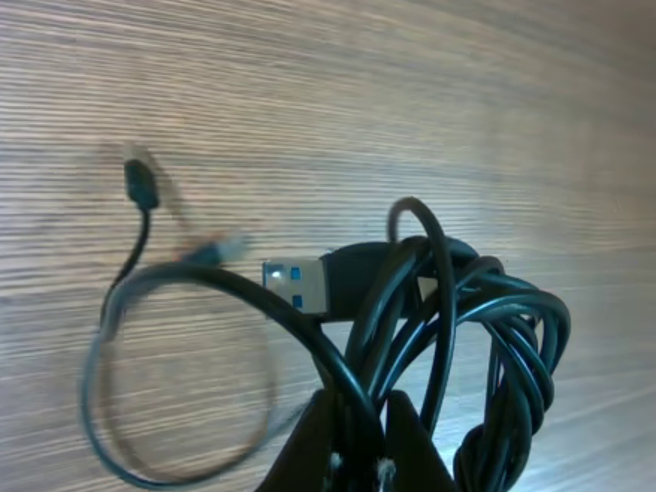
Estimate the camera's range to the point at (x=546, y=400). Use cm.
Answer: 14.3 centimetres.
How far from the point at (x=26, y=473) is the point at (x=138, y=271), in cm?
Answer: 8.8 centimetres.
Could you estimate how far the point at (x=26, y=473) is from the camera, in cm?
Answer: 19.8 centimetres.
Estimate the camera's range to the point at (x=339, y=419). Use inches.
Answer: 3.5 inches.
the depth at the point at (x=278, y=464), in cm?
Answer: 6.6 centimetres.
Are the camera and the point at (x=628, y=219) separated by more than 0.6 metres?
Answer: No.
